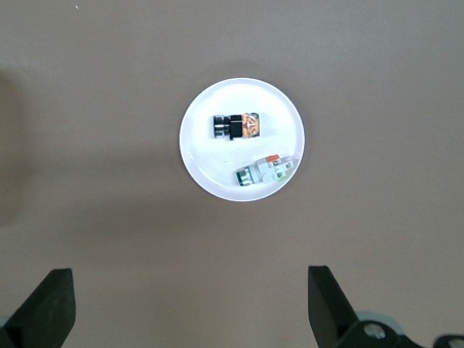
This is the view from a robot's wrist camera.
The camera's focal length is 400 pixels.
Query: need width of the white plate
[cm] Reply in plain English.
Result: Roughly 18.5 cm.
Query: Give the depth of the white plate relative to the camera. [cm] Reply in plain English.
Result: The camera is 60.7 cm from the white plate.
